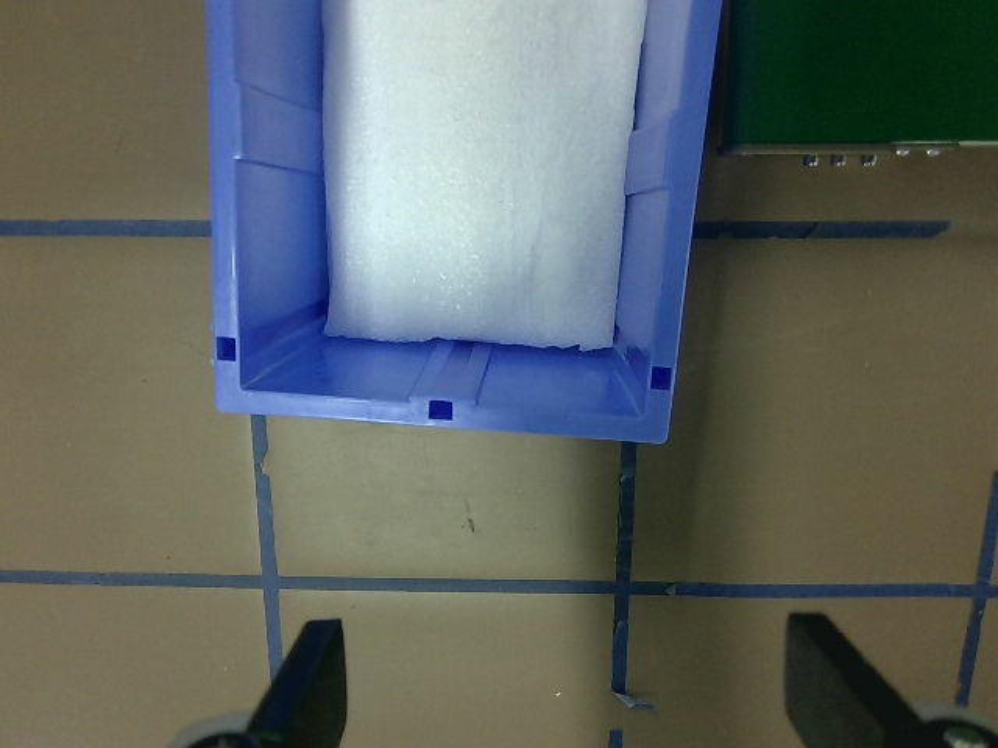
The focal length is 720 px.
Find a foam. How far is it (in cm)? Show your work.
Location: (479, 116)
Edges: (326, 174), (622, 174)
Span in pixels = 622 − 326 = 296 px
Physical span ≈ 15.9 cm
Depth = focal length × physical span / span in pixels = 720 × 15.9 / 296 = 38.7 cm
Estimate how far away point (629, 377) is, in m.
0.355
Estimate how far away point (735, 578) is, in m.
0.484
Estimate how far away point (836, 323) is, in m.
0.442
